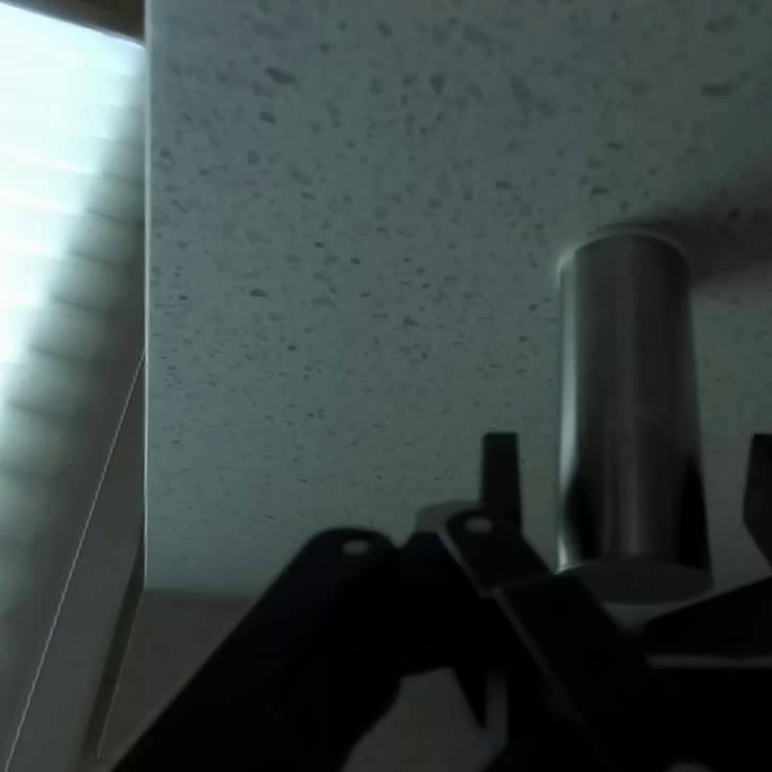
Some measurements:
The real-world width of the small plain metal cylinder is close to twenty-nine millimetres.
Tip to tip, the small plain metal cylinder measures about eighty-four millimetres.
